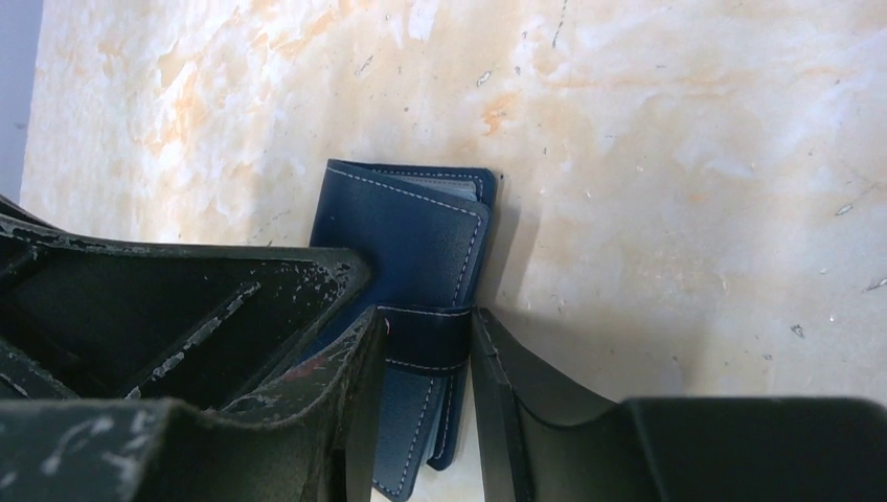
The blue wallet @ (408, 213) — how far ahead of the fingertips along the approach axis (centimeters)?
The blue wallet @ (408, 213) is 2.8 cm ahead.
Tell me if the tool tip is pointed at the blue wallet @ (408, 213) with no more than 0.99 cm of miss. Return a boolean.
false
